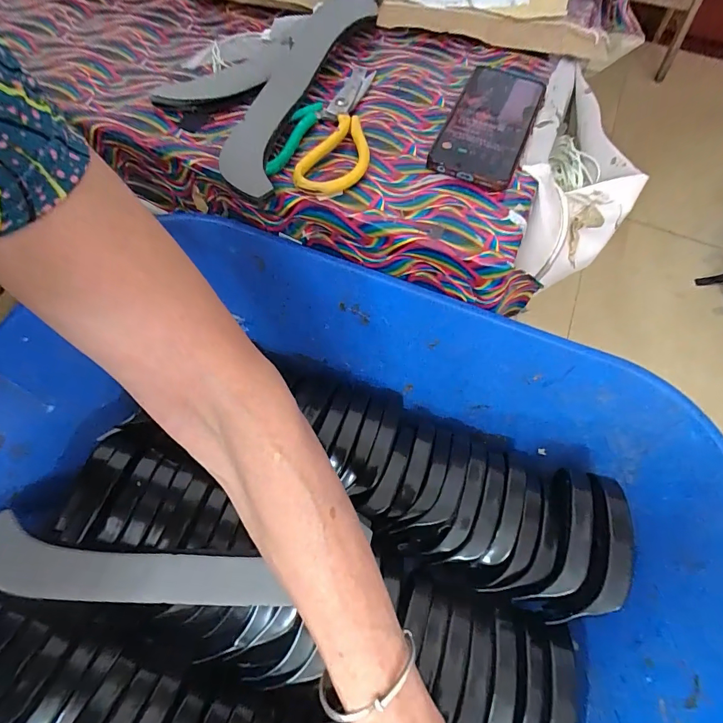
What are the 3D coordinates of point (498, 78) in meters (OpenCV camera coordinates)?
(0.143, -0.295, 0.426)

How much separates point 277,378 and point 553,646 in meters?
0.297

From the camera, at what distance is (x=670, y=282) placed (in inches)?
51.78

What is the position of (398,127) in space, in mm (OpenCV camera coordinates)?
(36, -226, 396)

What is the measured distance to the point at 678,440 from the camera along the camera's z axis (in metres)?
0.335

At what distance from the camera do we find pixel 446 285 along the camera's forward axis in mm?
359

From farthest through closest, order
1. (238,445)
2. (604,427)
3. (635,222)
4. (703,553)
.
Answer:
1. (635,222)
2. (604,427)
3. (703,553)
4. (238,445)

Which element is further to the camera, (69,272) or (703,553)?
(703,553)

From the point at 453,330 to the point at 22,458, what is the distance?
15.47 inches

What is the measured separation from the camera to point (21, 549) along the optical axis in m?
0.311

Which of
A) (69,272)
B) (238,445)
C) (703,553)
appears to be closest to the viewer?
(69,272)

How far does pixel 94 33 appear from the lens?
466mm

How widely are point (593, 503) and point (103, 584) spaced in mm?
387

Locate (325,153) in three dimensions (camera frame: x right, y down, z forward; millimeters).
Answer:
(-33, -193, 379)

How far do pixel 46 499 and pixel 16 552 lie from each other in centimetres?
5.8

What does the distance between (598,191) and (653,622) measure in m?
0.421

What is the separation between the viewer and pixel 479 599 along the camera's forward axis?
0.346m

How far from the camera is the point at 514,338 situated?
35.5 centimetres

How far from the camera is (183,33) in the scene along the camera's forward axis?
47.3cm

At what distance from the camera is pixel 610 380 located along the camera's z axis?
350 mm

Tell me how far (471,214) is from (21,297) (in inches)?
12.21

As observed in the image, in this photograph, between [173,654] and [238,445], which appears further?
[173,654]

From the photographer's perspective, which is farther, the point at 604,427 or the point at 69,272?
the point at 604,427
